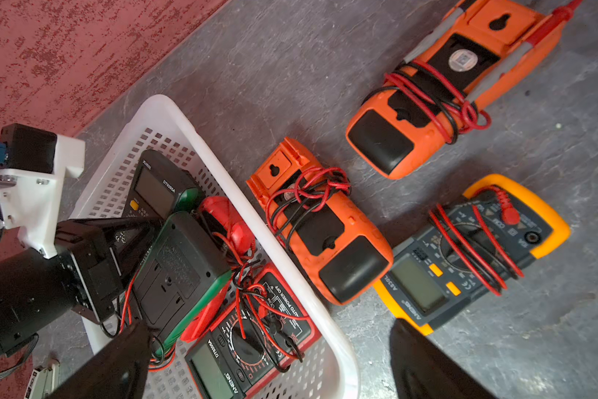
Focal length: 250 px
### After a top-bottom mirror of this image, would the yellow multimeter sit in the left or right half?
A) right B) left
A)

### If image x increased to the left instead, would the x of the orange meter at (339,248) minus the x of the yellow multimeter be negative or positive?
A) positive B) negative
A)

